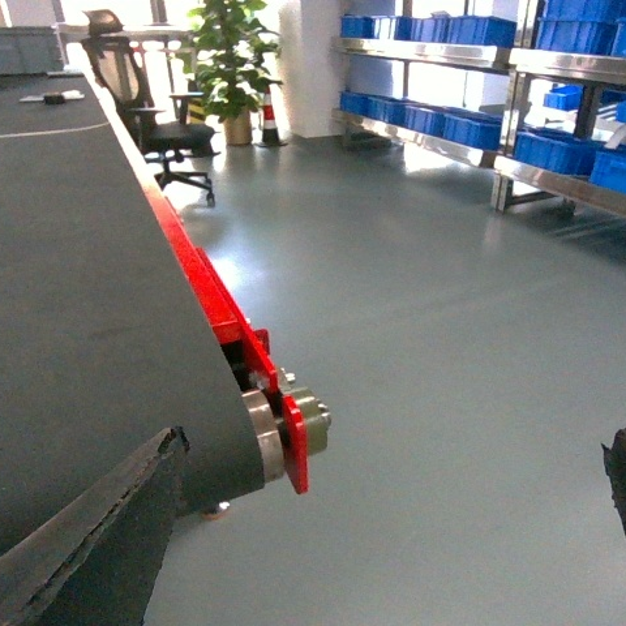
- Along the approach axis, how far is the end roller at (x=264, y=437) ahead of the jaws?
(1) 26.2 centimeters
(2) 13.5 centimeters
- 1
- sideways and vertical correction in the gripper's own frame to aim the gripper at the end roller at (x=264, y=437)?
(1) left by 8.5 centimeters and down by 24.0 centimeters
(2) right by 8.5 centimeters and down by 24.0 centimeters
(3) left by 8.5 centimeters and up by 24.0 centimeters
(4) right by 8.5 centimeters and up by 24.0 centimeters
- 1
